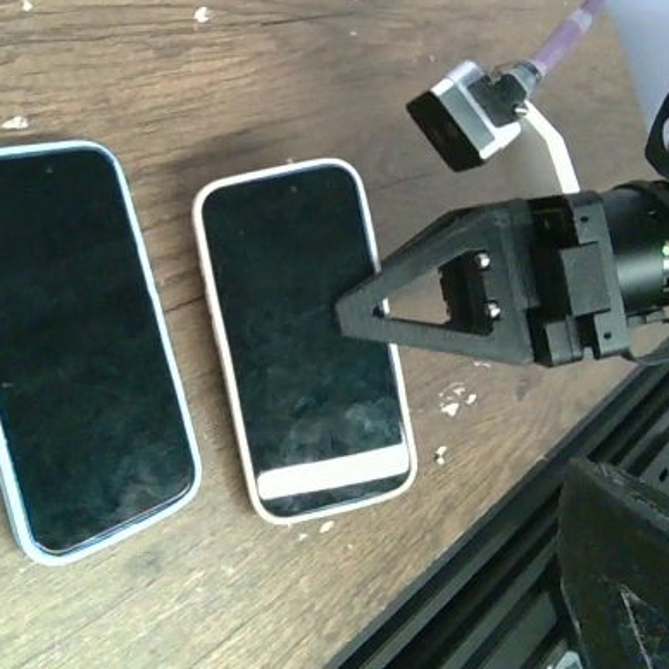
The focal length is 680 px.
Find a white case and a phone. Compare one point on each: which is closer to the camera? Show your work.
White case: pixel (323, 161), depth ≈ 30.6 cm
Phone: pixel (62, 333), depth ≈ 25.2 cm
Depths: 25.2 < 30.6
Closer to the camera: phone
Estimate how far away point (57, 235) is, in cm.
25.8
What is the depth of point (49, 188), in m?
0.260
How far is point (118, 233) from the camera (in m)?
0.273
